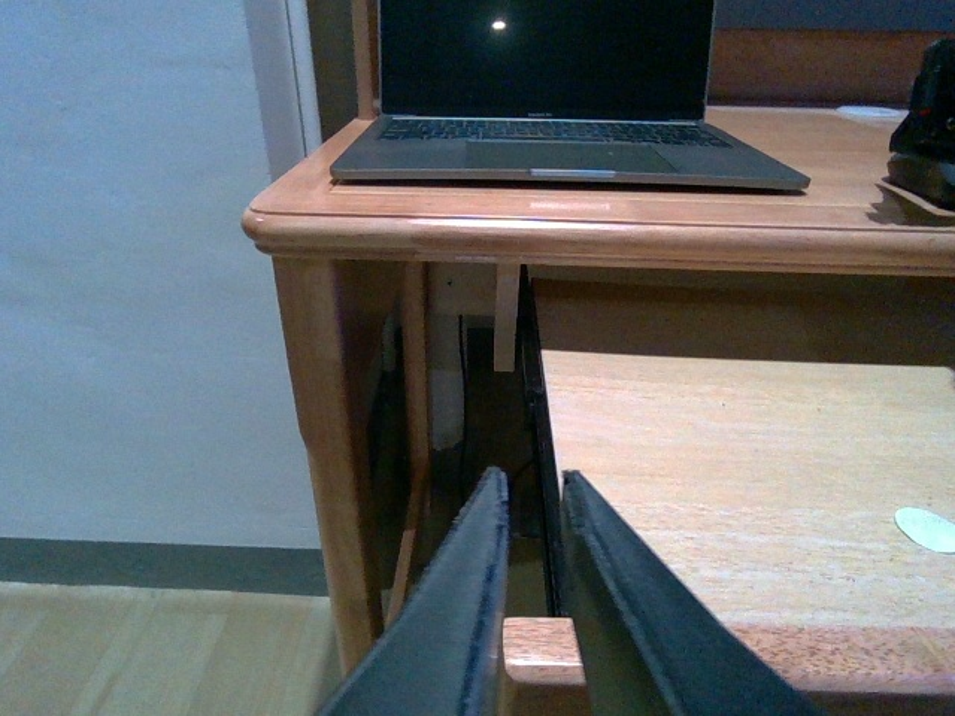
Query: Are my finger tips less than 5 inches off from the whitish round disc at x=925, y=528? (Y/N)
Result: N
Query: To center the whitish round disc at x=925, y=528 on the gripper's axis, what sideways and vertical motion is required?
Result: 6.9 inches to the right and 4.3 inches down
